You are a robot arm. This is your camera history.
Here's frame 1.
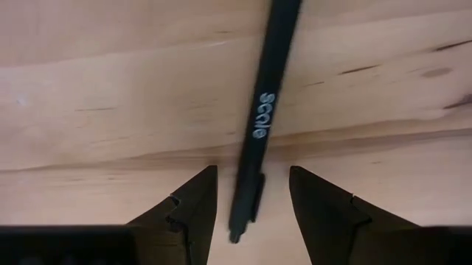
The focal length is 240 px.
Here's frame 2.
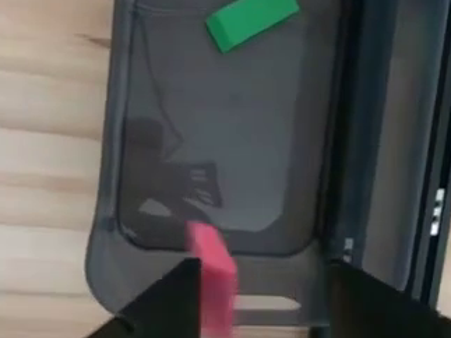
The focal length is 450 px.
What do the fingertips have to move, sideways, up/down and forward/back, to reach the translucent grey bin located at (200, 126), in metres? 0.025 metres to the left; 0.006 metres up; 0.151 metres forward
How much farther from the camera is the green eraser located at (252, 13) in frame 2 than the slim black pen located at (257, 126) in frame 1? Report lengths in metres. 0.148 metres
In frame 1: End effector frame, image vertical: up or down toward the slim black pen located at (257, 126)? up
